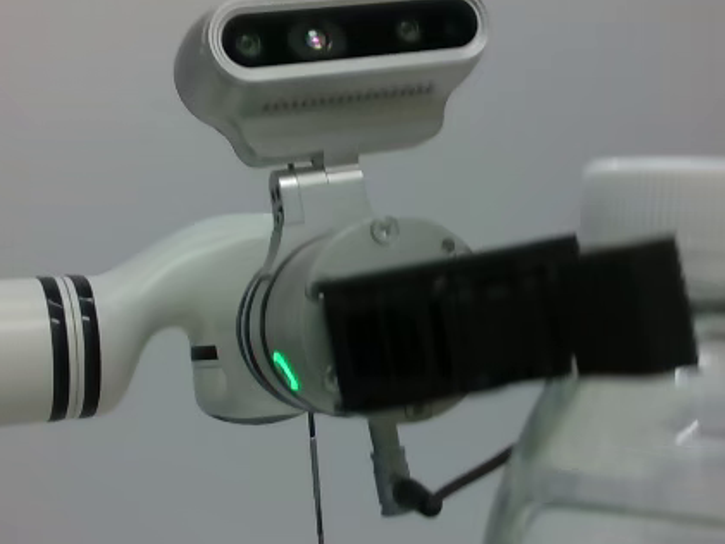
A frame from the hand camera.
Is the surface at (594,78) more distant from the camera than 430 mm? (yes/no) Answer: yes
What's the depth of the surface at (486,401) in this frame? Answer: approx. 758 mm
how far the surface at (594,78) from the surface at (324,438) Answer: approx. 328 mm
The surface at (99,240) is how far from the camera? Answer: approx. 729 mm
Would the surface at (324,438) be more than 1000 mm from the camera in this shot? (yes/no) Answer: no
If you measured straight from the surface at (464,236) to the surface at (57,255) with a ruler, what would you get? Answer: approx. 286 mm
Camera-to-surface at (464,236) range? Answer: approx. 756 mm
